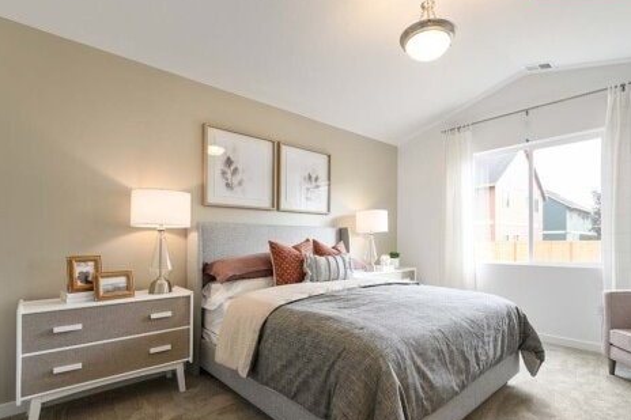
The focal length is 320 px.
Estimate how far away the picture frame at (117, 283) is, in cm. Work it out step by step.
Opposite edges: (94, 285), (133, 285)
Real size ≈ 25.6 cm
Size in pixels = 133 - 94 = 39 px
Distance = focal length · real size / size in pixels = 320 · 25.6 / 39 = 210.1 cm
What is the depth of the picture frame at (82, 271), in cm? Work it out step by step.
Opposite edges: (83, 255), (83, 291)
Real size ≈ 23.4 cm
Size in pixels = 291 - 255 = 36 px
Distance = focal length · real size / size in pixels = 320 · 23.4 / 36 = 208.0 cm
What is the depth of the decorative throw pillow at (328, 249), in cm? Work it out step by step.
Opposite edges: (312, 248), (347, 252)
Real size ≈ 35.0 cm
Size in pixels = √((347 - 312)² + (252 - 248)²) = 35 px
Distance = focal length · real size / size in pixels = 320 · 35.0 / 35 = 320.0 cm
